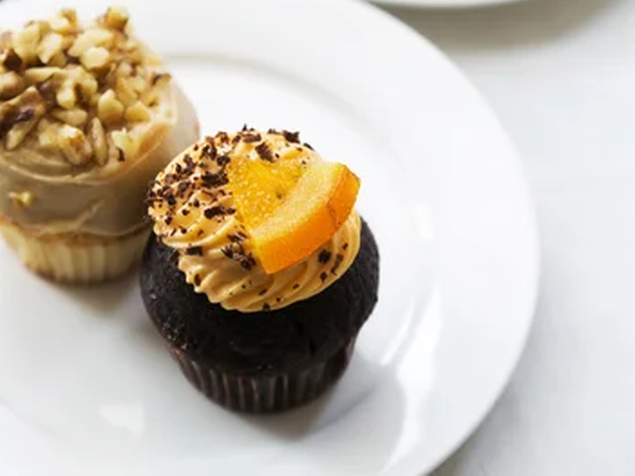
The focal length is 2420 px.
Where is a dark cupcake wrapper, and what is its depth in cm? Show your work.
Location: (265, 384)
Opposite edges: (189, 380), (341, 375)
Span in the image = sqrt((341 - 189)**2 + (380 - 375)**2) = 152 px
Actual span ~ 4.3 cm
Depth = focal length * actual span / span in the image = 2420 * 4.3 / 152 = 68.5 cm
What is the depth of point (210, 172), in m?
0.67
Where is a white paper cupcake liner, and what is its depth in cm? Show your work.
Location: (75, 254)
Opposite edges: (8, 245), (138, 259)
Span in the image = sqrt((138 - 8)**2 + (259 - 245)**2) = 131 px
Actual span ~ 3.8 cm
Depth = focal length * actual span / span in the image = 2420 * 3.8 / 131 = 70.2 cm
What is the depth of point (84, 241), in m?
0.69
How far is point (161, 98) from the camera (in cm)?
69.5
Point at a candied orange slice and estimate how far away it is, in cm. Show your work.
Location: (292, 205)
Opposite edges: (239, 218), (359, 185)
Span in the image = sqrt((359 - 239)**2 + (218 - 185)**2) = 124 px
Actual span ~ 3.3 cm
Depth = focal length * actual span / span in the image = 2420 * 3.3 / 124 = 64.4 cm
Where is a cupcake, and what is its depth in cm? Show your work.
Location: (257, 270)
Opposite edges: (243, 129), (275, 411)
Span in the image = sqrt((275 - 243)**2 + (411 - 129)**2) = 284 px
Actual span ~ 7.8 cm
Depth = focal length * actual span / span in the image = 2420 * 7.8 / 284 = 66.5 cm
